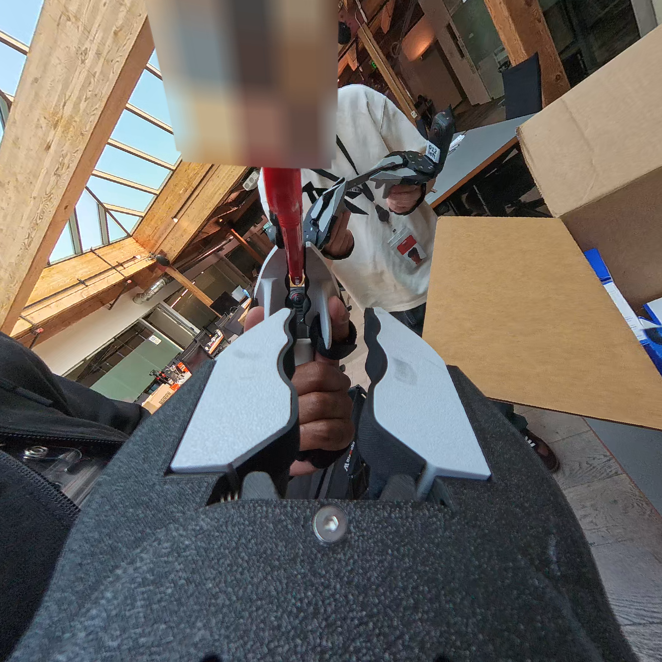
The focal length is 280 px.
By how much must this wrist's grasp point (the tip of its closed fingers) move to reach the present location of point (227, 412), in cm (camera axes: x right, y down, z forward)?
(-2.7, 3.1, -6.9)

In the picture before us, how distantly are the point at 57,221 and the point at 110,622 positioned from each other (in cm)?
419.0

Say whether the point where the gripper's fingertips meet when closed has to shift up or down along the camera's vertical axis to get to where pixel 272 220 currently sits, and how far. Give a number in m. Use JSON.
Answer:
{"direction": "up", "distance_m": 0.118}

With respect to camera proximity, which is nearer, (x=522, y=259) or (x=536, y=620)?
(x=536, y=620)

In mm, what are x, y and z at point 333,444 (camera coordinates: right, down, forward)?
(2, 83, 202)

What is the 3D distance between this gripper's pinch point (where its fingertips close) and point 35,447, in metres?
0.272

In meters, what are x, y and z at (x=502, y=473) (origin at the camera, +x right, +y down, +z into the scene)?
(0.038, 0.032, 0.062)

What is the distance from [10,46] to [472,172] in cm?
663.3

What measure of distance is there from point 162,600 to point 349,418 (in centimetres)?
19.8

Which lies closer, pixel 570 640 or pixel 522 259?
pixel 570 640

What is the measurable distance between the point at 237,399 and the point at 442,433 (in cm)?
5.6

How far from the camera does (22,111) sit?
232.4 cm

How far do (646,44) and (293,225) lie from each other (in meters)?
0.594

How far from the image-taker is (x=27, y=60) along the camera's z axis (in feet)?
7.012

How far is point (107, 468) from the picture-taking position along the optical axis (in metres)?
0.061

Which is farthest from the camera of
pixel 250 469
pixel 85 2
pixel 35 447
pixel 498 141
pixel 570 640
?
pixel 85 2

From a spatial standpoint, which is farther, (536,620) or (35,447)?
(35,447)

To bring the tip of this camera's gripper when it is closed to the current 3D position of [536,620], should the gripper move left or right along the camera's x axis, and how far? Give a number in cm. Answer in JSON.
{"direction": "right", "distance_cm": 3.0}

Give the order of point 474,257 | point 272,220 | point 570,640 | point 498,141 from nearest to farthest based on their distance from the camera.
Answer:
point 570,640
point 272,220
point 474,257
point 498,141

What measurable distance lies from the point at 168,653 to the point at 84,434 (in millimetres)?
299

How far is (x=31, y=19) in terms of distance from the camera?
3.954m

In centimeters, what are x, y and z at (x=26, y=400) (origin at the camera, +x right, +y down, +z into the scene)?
(-27.6, 6.3, 25.1)

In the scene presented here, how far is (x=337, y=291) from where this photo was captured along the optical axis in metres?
0.212

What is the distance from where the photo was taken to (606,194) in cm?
38.3

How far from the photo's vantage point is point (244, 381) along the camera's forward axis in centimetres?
8.5

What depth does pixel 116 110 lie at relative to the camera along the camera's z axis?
2.377 meters

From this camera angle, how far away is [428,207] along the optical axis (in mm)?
839
